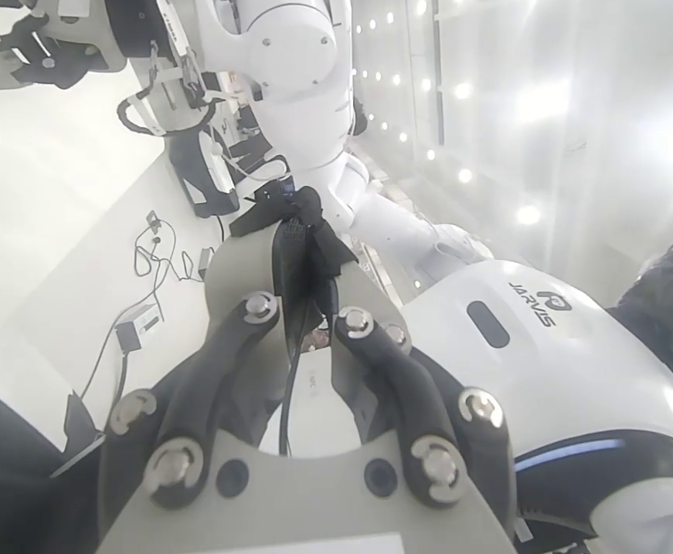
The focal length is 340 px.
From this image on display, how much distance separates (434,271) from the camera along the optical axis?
62.2cm

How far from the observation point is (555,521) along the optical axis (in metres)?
0.409

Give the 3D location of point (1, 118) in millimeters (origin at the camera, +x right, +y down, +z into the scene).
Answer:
(-374, -178, 340)

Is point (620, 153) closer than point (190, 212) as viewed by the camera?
No

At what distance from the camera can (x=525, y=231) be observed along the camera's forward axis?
181.80 inches

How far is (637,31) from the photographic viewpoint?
9.500 feet

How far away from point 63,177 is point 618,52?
14.388 feet

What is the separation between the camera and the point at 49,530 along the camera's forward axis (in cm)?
60.4

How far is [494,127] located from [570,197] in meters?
1.378

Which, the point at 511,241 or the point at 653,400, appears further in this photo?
the point at 511,241

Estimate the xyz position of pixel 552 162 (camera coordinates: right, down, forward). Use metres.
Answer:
(2.463, -1.361, 3.983)

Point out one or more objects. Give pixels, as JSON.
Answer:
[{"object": "black zip tie", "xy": [307, 221]}]

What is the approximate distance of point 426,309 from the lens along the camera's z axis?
493 mm

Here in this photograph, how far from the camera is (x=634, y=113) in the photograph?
3.093 metres

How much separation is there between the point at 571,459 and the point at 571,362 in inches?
3.46

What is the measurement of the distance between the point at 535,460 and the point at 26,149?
2.124 feet

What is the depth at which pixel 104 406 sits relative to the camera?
1355 millimetres

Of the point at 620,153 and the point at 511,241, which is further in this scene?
the point at 511,241
